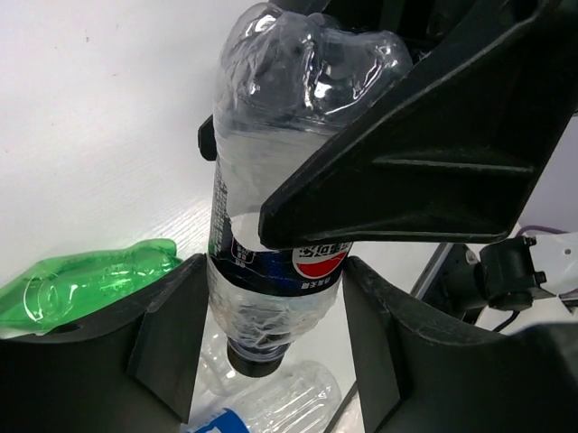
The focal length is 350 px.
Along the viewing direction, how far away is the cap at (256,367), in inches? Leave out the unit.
6.6
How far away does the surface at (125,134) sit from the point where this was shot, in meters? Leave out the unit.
0.385
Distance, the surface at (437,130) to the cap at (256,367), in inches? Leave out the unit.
5.2
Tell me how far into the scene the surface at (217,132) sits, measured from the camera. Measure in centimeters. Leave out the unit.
10.8
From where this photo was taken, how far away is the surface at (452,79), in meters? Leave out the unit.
0.083
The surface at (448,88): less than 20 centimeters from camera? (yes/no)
Yes.
